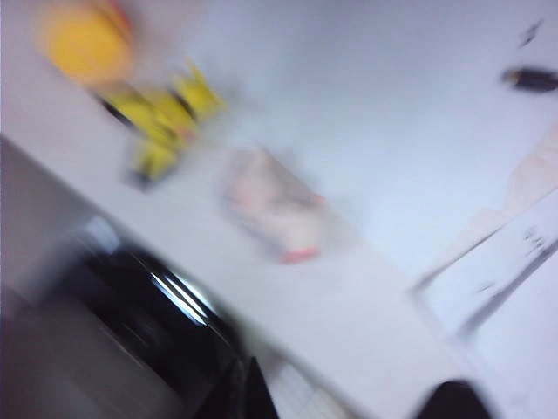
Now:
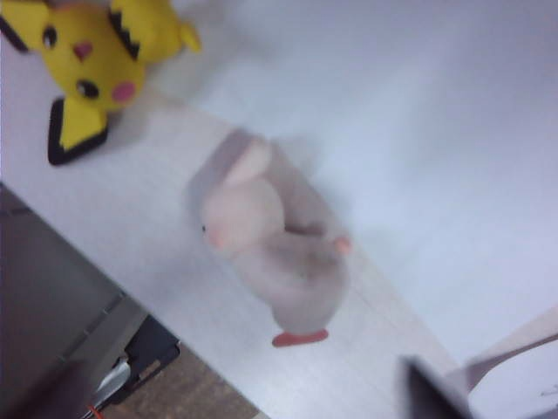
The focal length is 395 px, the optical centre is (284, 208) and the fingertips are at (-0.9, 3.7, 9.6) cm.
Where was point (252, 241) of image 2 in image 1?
[266, 200]
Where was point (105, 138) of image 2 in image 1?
[177, 169]
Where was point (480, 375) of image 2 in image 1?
[430, 282]
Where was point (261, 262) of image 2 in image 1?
[271, 210]
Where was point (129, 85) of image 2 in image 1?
[192, 132]
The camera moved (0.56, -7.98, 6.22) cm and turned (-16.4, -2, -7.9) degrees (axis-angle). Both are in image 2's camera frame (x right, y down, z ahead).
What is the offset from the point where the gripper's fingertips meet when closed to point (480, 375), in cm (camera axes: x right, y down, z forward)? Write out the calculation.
Match in image 1: (430, 282)
Lens distortion: small
Corrected for the turn = (430, 282) rotated by (16.4, 2, 7.9) degrees = (439, 189)
Shift in y = 189 - 375 = -186 px
Pixels from centre = 189 - 208 = -19 px
Depth = (focal length × move down - pixels from centre × move ahead) / shift = (395 × (-7.98) - (-19) × 6.22) / (-186) = (-3152.1 - (-118.18)) / (-186) = -3033.92 / (-186) = 16.3 cm
Right of the camera = (x - centre x) × depth / focal length = (480 - 284) × 16.3 / 395 = 8.1 cm
Down from the camera = (y - centre y) × depth / focal length = (375 - 208) × 16.3 / 395 = 6.9 cm
Offset = (right, down, depth) - fingertips = (8.1, 6.9, 16.3) - (-0.9, 3.7, 9.6) = (9.0, 3.2, 6.7) cm
Between the fingers? no
